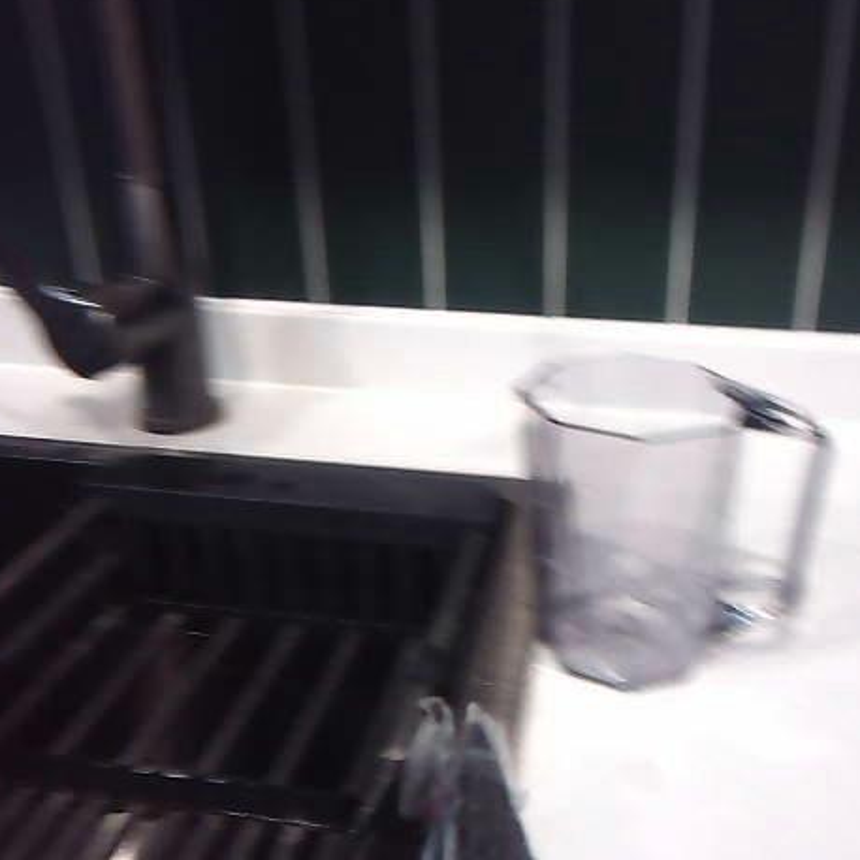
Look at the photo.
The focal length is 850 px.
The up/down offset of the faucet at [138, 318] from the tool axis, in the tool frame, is 11.5 cm down.
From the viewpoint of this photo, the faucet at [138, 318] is 45.0 cm away.
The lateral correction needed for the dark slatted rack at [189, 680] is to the left.
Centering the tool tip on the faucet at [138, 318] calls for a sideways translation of 20.6 cm left.
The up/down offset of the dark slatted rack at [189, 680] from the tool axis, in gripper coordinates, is 23.6 cm down.
